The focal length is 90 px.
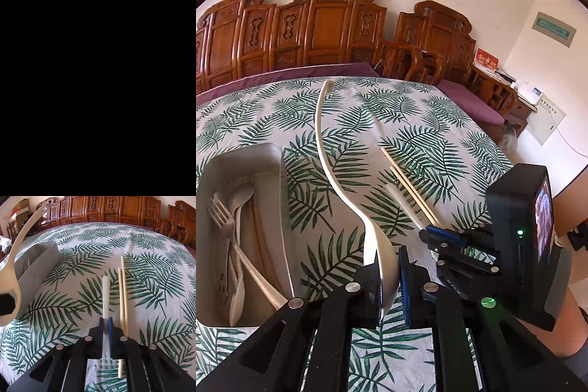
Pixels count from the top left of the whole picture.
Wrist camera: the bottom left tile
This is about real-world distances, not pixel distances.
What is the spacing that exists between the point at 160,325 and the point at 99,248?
0.242 metres

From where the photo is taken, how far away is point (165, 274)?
17.6 centimetres

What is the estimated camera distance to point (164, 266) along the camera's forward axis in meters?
0.194

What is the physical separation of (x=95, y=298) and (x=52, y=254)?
154mm

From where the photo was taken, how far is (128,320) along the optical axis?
0.415ft

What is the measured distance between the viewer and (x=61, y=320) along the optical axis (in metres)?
0.134

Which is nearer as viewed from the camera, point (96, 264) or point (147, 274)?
point (147, 274)

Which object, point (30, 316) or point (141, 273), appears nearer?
point (30, 316)

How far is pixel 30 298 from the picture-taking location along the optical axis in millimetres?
156

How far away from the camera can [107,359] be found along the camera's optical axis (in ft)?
0.320

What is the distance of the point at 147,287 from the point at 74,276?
0.146 meters

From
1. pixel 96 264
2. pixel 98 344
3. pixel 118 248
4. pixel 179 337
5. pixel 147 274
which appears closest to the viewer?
pixel 98 344

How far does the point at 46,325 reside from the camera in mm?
130

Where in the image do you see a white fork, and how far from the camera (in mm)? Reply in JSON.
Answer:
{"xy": [106, 295], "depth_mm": 147}

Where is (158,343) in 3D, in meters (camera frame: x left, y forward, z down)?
(-0.087, 0.100, 0.072)

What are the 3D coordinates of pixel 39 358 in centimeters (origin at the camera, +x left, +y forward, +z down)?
(9.4, 9.8, 9.7)

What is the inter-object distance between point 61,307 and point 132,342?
123mm

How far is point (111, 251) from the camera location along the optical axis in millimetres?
233
